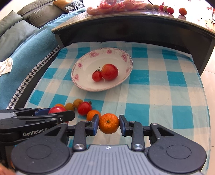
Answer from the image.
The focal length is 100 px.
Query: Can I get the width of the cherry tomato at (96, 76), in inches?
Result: 1.1 inches
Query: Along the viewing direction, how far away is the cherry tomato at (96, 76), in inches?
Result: 10.7 inches
